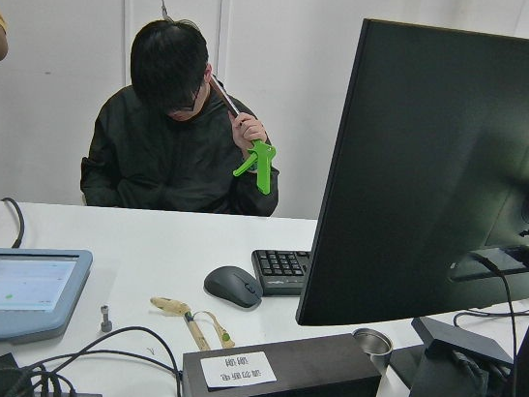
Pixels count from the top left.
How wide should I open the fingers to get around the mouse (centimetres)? That'd be about 6.0 centimeters.
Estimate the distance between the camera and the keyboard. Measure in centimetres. Estimated at 82.7 centimeters.
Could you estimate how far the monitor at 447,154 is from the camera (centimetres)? Maybe 42.7 centimeters.
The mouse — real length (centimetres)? It's 10.1 centimeters long.
